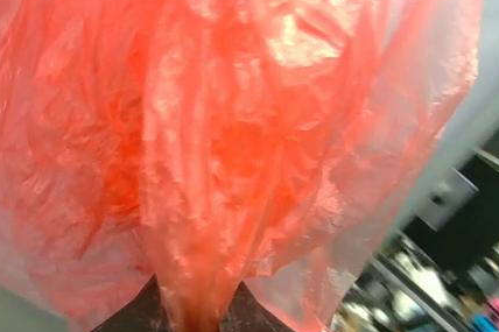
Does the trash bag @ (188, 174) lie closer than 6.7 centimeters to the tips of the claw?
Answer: yes
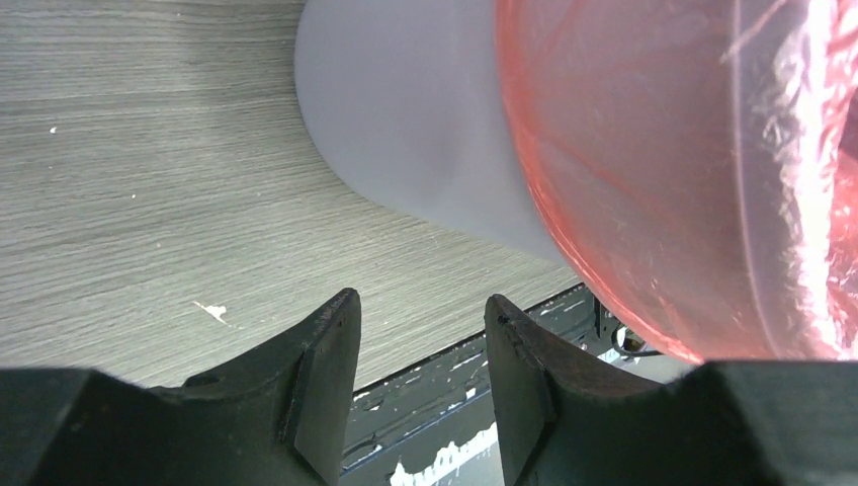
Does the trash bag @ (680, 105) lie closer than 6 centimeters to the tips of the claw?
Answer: no
